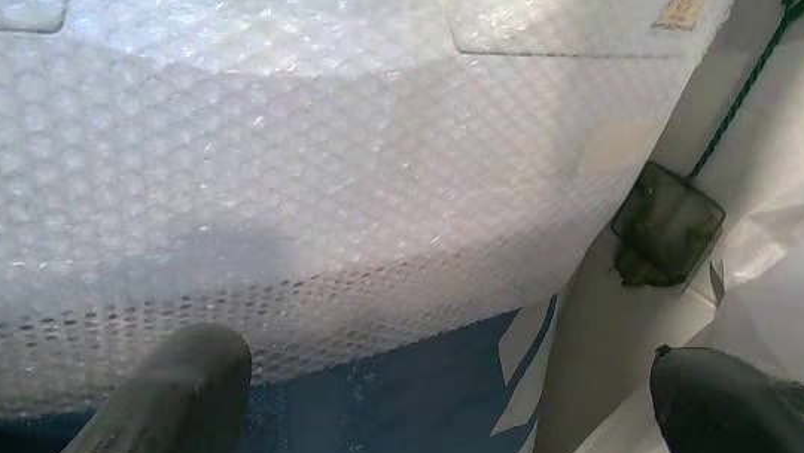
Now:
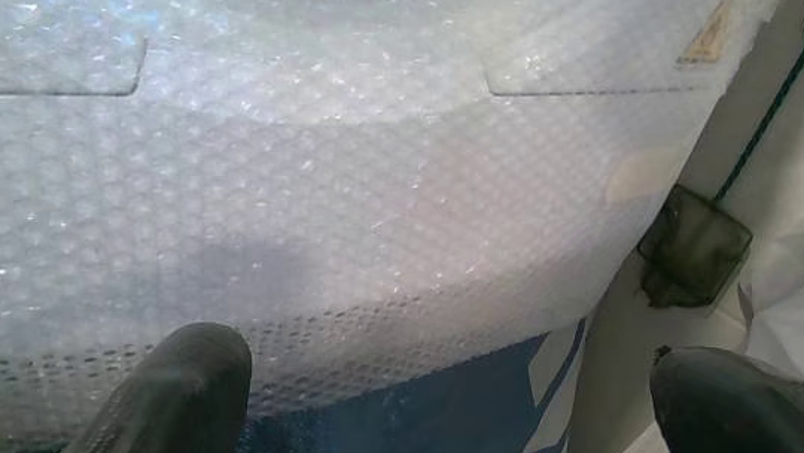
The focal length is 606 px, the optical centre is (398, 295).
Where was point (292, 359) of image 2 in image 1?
[248, 331]
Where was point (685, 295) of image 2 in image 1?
[657, 274]
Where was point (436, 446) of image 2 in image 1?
[403, 423]
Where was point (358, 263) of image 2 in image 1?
[316, 229]
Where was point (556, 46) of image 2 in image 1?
[525, 3]
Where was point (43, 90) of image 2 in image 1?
out of view
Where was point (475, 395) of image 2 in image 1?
[443, 372]
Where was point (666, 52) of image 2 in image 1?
[640, 16]
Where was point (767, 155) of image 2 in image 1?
[742, 131]
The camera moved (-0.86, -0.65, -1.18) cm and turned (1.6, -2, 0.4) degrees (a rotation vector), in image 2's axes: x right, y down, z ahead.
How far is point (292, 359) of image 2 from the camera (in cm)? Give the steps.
In image 1: (248, 331)
Lens distortion: small
Corrected for the turn = (248, 331) rotated by (-1.6, 2, -0.4) degrees = (270, 349)
Parallax in x = 270 - 292 = -22 px
Pixels from centre = 270 - 398 = -128 px
Depth = (focal length * move right - pixels from centre * move ahead) / parallax = (606 * (-0.86) - (-128) * (-1.18)) / (-22) = (-521.16 - 151.04) / (-22) = -672.2 / (-22) = 30.6 cm
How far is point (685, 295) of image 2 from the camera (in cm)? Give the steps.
In image 1: (657, 274)
Lens distortion: small
Corrected for the turn = (657, 274) rotated by (-1.6, 2, -0.4) degrees = (682, 289)
Parallax in y = 289 - 295 = -6 px, too small to triangulate
Depth ≈ 55.2 cm
